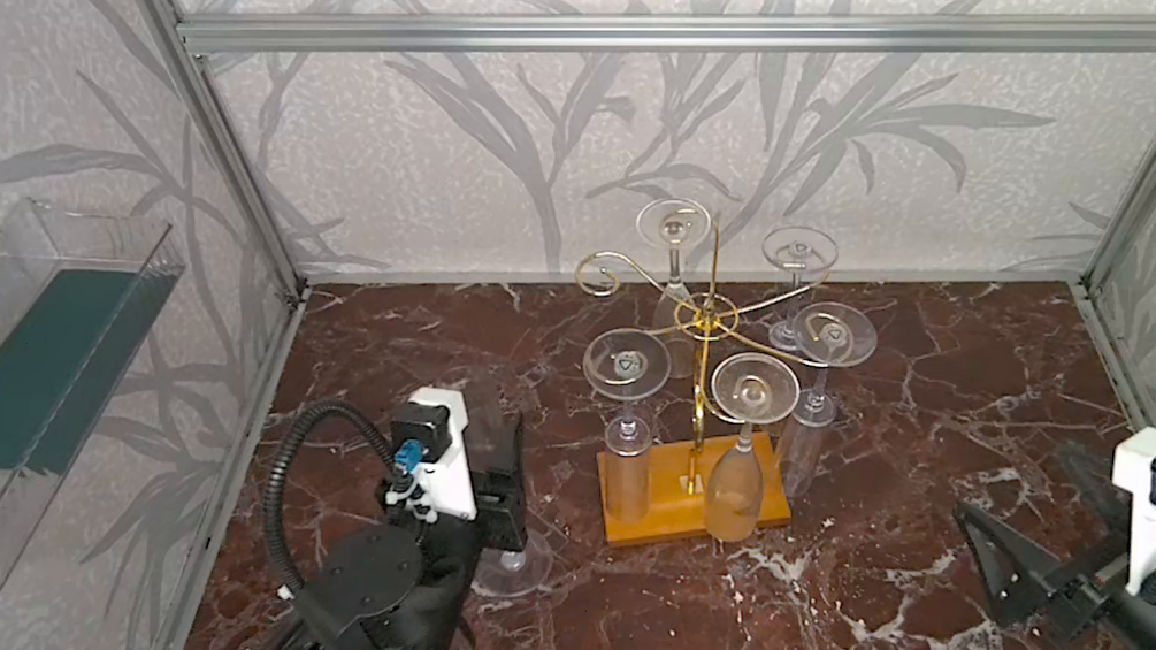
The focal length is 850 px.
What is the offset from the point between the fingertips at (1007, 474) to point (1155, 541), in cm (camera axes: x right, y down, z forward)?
4.2, 2.3, -10.2
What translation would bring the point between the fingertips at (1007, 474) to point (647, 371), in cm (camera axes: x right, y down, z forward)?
-24.8, -6.8, 12.0
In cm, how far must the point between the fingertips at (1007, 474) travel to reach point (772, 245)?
31.9
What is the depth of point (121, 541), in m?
0.90
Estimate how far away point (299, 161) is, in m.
1.12
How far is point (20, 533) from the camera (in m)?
0.61
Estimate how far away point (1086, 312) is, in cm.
122.6
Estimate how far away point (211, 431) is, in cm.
107.8
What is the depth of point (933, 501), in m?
1.01
